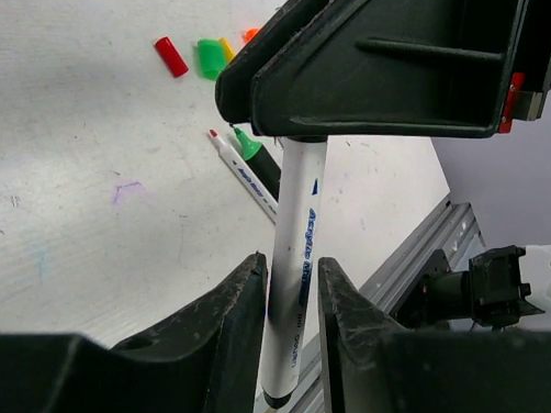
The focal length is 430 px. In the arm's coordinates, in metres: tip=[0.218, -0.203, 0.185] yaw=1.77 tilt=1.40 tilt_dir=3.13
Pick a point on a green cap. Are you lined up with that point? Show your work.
Green cap: pixel (211, 58)
Spot straight below the gripper: (72, 321)
Error right in the image ≈ 0.058 m
Error up in the image ≈ 0.233 m
Image right, in the arm's axes = (cos(yaw), sin(yaw)) = (cos(1.77), sin(1.77)) = (-0.198, 0.980)
Image up, in the arm's axes = (-sin(yaw), cos(yaw)) = (-0.980, -0.198)
Move = error right × image right + error up × image up = 0.058 × (-0.198, 0.980) + 0.233 × (-0.980, -0.198) = (-0.240, 0.011) m
Goal = tip + move = (0.218, -0.203) + (-0.240, 0.011) = (-0.022, -0.192) m
Distance to move = √((-0.240)² + 0.011²) = 0.240 m
Lined up (within 0.02 m)? 0.240 ≥ 0.02, so no
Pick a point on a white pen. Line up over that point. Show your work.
White pen: pixel (231, 157)
Spot straight below the gripper: (72, 321)
Error right in the image ≈ 0.094 m
Error up in the image ≈ 0.151 m
Image right, in the arm's axes = (cos(yaw), sin(yaw)) = (cos(1.77), sin(1.77)) = (-0.198, 0.980)
Image up, in the arm's axes = (-sin(yaw), cos(yaw)) = (-0.980, -0.198)
Move = error right × image right + error up × image up = 0.094 × (-0.198, 0.980) + 0.151 × (-0.980, -0.198) = (-0.167, 0.062) m
Goal = tip + move = (0.218, -0.203) + (-0.167, 0.062) = (0.051, -0.141) m
Distance to move = √((-0.167)² + 0.062²) = 0.178 m
Lined up to begin with (within 0.02 m)? 0.178 ≥ 0.02, so no
